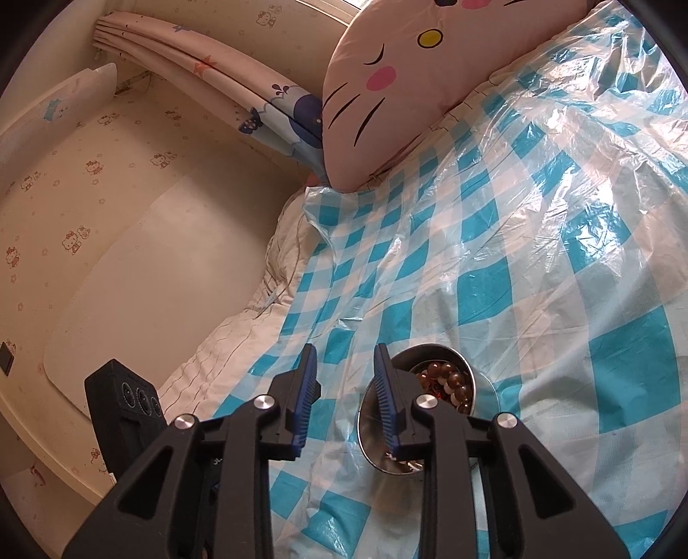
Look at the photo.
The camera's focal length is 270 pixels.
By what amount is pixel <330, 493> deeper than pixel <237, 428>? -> The extra depth of pixel <330, 493> over pixel <237, 428> is 12.6 cm.
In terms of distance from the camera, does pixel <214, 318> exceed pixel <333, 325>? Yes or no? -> yes
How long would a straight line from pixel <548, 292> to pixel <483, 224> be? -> The real-world distance between pixel <548, 292> and pixel <483, 224> is approximately 13.8 cm.
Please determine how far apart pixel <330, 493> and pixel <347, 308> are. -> A straight line from pixel <330, 493> to pixel <347, 308> would be 27.1 cm long.
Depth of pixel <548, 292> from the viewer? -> The z-distance from the camera to pixel <548, 292> is 14.9 cm.
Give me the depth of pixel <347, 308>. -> The camera is separated from pixel <347, 308> by 41.1 cm.
